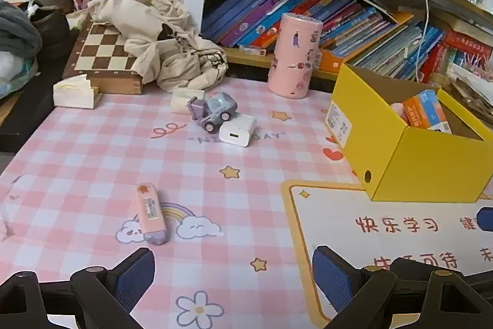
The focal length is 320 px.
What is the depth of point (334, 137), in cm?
53.4
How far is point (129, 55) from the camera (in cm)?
53.5
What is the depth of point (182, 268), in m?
0.291
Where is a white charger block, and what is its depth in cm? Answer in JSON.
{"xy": [238, 131], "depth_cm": 45.9}
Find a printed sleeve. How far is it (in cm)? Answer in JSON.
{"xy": [152, 213], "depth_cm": 31.6}
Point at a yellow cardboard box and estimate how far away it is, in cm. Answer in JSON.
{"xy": [429, 161], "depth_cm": 37.9}
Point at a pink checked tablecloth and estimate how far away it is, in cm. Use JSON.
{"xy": [82, 170], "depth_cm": 37.6}
